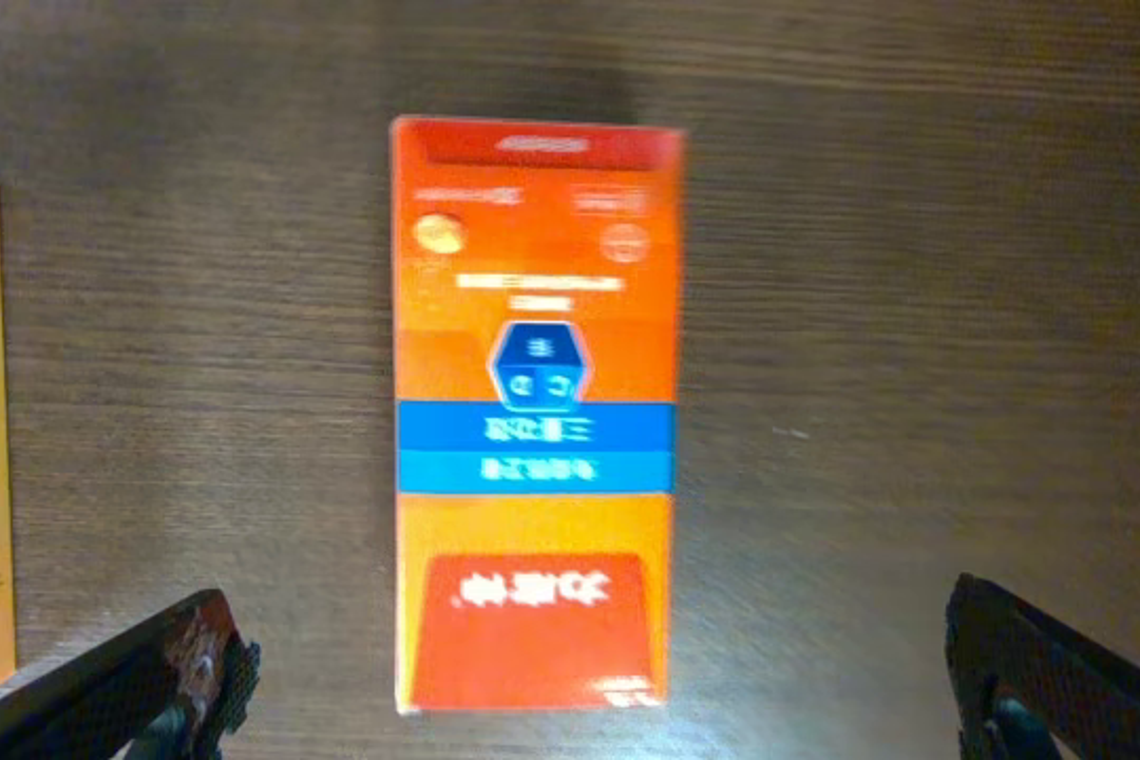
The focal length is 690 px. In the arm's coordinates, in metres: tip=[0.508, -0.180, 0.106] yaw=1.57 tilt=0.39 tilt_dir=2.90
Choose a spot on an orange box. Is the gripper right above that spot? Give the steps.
Orange box: pixel (533, 402)
Going straight down, the gripper lands at: (534, 504)
Offset right in the picture ≈ -0.001 m
Offset up in the picture ≈ 0.025 m
Picture right, in the arm's axes = (cos(yaw), sin(yaw)) = (cos(1.57), sin(1.57)) = (0.001, 1.000)
Picture up, in the arm's axes = (-sin(yaw), cos(yaw)) = (-1.000, 0.001)
Move = offset right × picture right + offset up × picture up = -0.001 × (0.001, 1.000) + 0.025 × (-1.000, 0.001) = (-0.025, -0.001) m
New position = tip + move = (0.508, -0.180) + (-0.025, -0.001) = (0.483, -0.181) m
Distance to move = √((-0.025)² + (-0.001)²) = 0.025 m
Lined up (within 0.02 m)? 0.025 ≥ 0.02, so no
